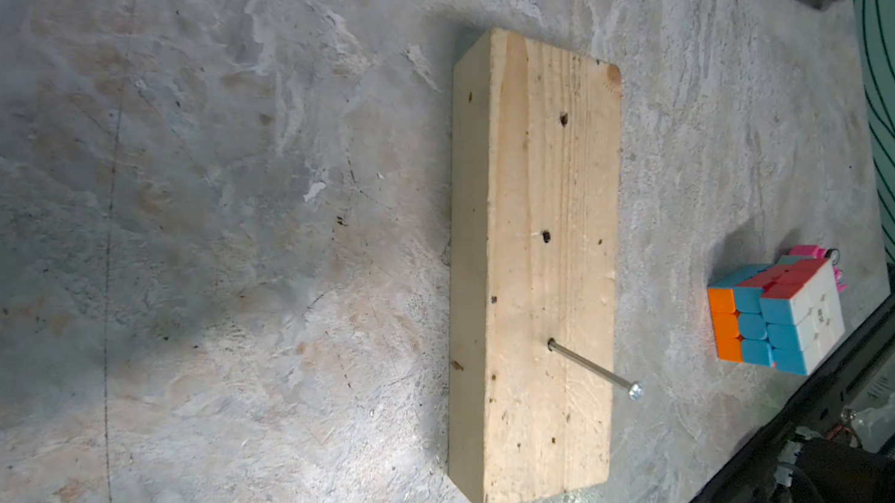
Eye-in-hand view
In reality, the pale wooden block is 8.6 cm wide.
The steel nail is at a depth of 17.0 cm.
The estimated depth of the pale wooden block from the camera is 18.9 cm.
